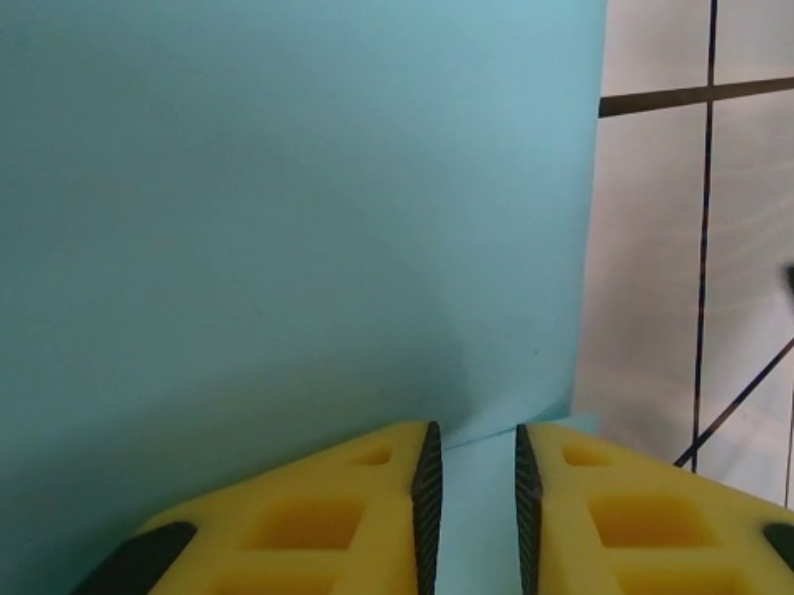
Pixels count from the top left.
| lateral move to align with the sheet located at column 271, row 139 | left by 0.9 inches |
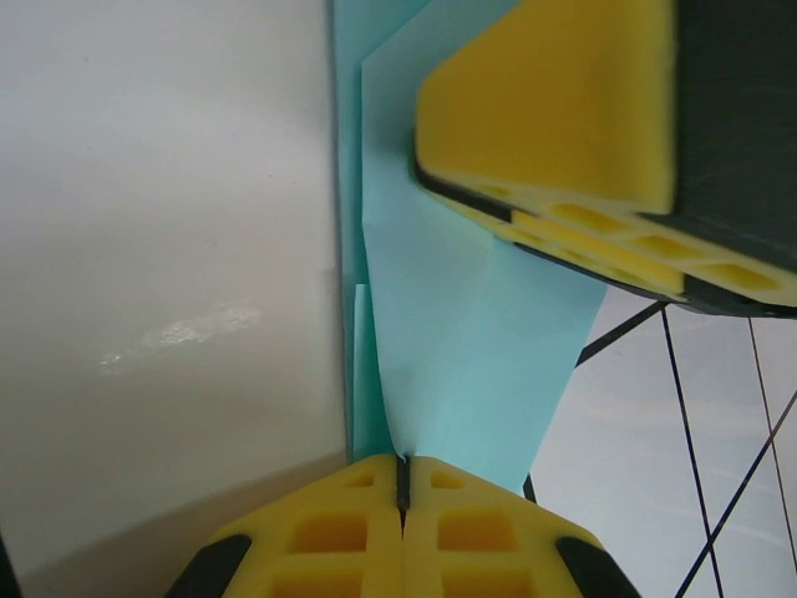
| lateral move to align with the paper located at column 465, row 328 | right by 0.6 inches |
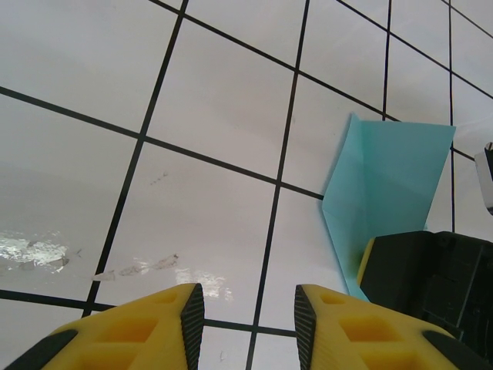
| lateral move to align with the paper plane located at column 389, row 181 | right by 4.5 inches |
